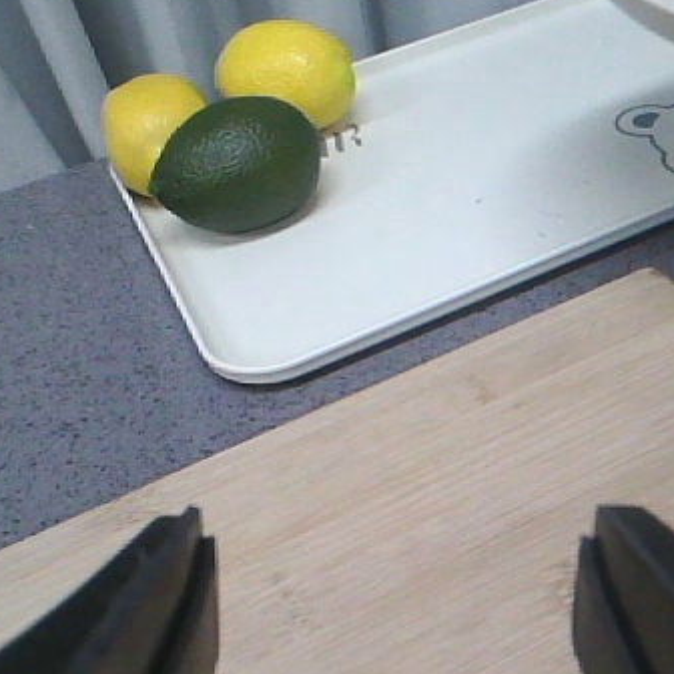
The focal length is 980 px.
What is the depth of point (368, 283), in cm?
45.3
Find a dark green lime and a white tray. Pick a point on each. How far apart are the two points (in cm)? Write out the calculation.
Dark green lime: pixel (235, 171), depth ≈ 46.5 cm
White tray: pixel (516, 141), depth ≈ 53.4 cm
Offset across the image ≈ 14.4 cm
Depth offset = 53.4 - 46.5 = 6.9 cm
Total distance = √(offset across the image² + depth offset²) = √(14.4² + 6.9²) = 16.0 cm
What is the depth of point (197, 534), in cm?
11.5
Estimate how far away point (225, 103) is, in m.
0.48
